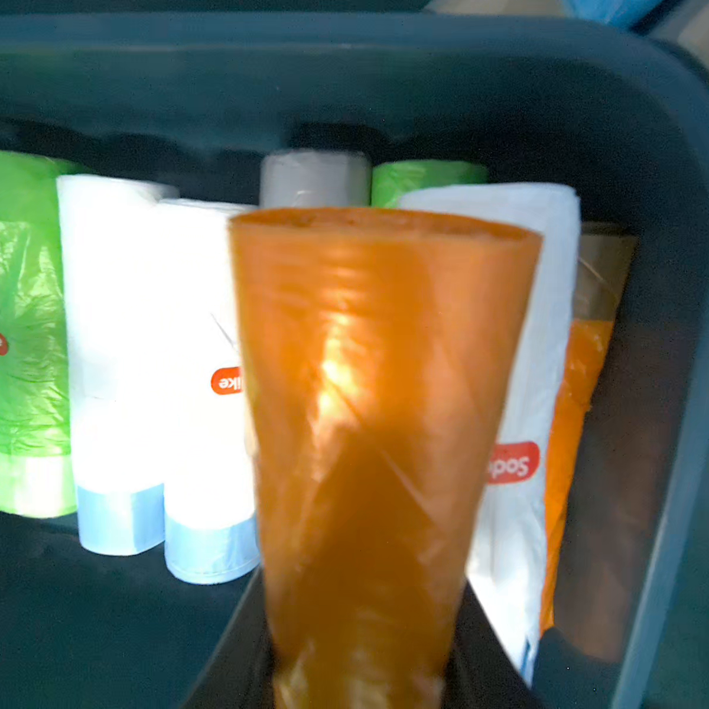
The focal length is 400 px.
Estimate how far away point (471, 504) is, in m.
0.063
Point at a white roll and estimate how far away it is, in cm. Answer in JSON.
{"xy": [540, 208], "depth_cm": 9.0}
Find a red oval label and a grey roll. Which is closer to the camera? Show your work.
Red oval label: pixel (513, 464), depth ≈ 9.7 cm
Grey roll: pixel (304, 178), depth ≈ 13.6 cm
Comparison: 9.7 < 13.6
Closer: red oval label
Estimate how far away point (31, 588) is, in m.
0.214
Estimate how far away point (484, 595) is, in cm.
10.4
